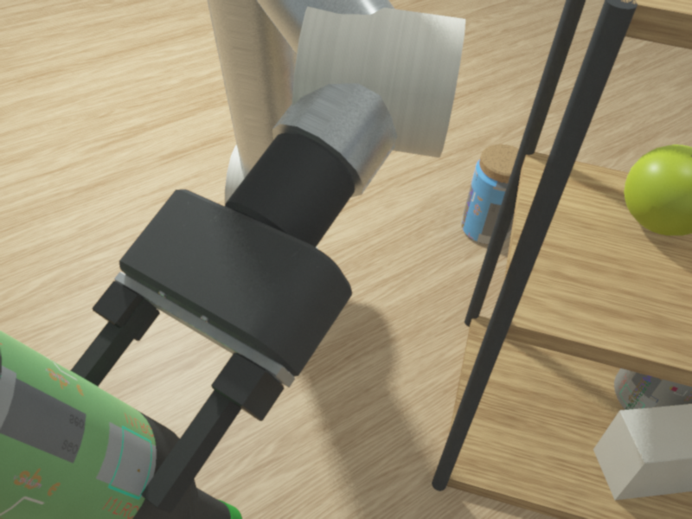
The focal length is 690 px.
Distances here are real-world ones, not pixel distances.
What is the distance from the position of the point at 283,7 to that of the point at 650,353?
0.34m

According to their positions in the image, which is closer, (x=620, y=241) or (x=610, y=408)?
(x=620, y=241)

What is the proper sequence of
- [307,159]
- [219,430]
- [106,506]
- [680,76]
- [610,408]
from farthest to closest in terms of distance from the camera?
[680,76]
[610,408]
[307,159]
[219,430]
[106,506]

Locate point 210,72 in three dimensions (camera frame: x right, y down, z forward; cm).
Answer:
(-22.9, -31.7, 117.5)

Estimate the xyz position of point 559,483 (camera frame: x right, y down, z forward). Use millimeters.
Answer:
(211, 222, 686)

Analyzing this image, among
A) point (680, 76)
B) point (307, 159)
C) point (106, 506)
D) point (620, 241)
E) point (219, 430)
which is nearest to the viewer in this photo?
point (106, 506)

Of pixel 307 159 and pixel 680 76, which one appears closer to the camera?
pixel 307 159

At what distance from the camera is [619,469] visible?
66.5 centimetres

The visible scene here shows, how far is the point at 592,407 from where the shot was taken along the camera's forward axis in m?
0.75

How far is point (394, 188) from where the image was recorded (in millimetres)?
1003

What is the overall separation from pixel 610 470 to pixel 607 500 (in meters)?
0.03

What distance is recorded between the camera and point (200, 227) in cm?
38.5

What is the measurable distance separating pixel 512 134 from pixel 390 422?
0.57 meters

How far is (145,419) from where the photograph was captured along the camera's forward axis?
36.4 centimetres

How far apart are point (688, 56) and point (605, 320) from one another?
103.9cm

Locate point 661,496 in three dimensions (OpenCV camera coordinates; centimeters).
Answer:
(31.1, 23.4, 68.5)

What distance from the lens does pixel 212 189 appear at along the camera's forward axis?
0.97m

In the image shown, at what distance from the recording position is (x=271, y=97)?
573 millimetres

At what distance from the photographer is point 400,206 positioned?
0.98 m

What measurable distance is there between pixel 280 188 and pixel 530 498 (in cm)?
45.3

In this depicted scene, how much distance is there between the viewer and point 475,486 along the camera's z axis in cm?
67.9

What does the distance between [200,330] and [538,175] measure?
1.235ft

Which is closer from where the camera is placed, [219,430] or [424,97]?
[219,430]
